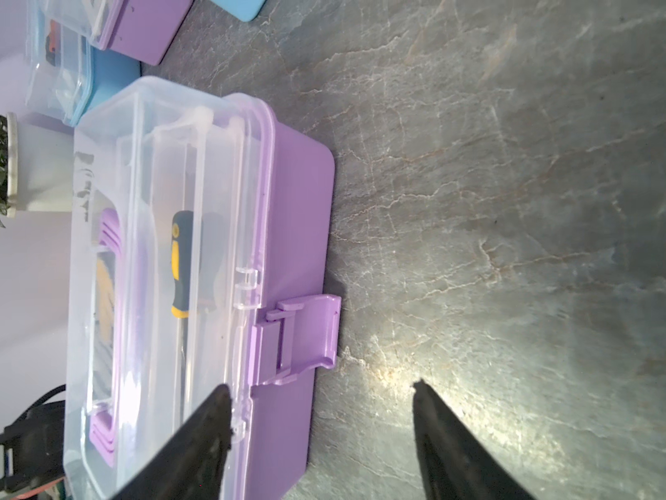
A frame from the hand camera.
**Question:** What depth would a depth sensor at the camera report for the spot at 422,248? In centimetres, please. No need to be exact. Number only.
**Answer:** 17

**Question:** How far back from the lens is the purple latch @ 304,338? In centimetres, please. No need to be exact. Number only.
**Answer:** 18

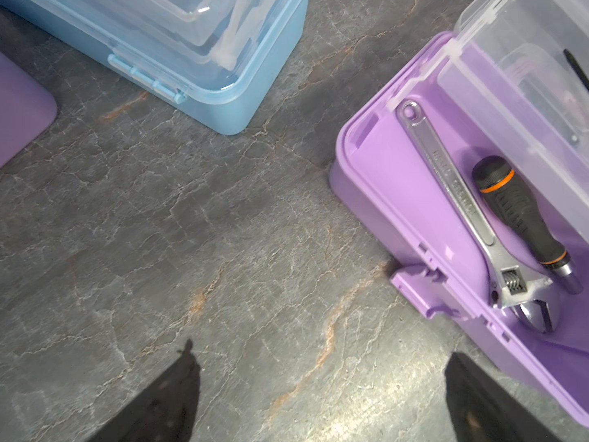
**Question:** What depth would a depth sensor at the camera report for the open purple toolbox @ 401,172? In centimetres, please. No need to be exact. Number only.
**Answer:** 26

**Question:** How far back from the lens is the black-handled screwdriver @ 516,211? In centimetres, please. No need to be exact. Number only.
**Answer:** 24

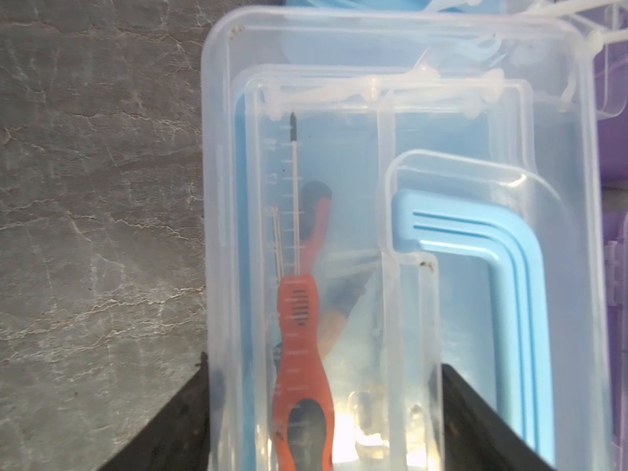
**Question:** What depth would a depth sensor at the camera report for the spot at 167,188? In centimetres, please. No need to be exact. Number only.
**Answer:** 19

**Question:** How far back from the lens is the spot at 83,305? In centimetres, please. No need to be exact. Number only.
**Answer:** 18

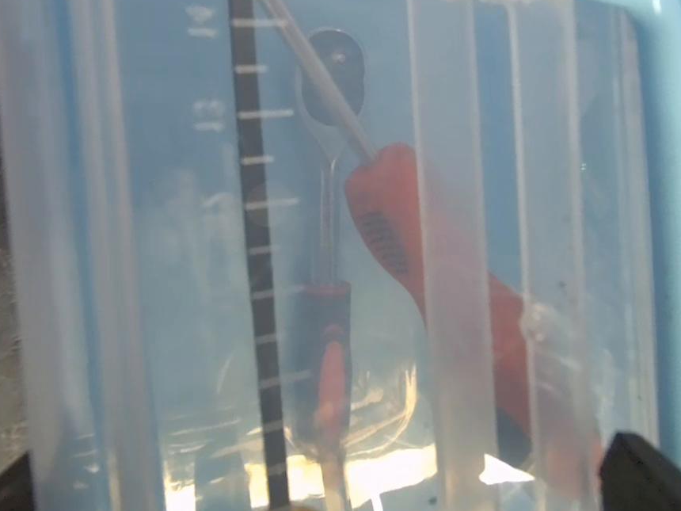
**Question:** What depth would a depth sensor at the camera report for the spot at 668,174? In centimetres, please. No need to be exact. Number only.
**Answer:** 9

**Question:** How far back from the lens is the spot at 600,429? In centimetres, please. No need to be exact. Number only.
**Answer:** 14

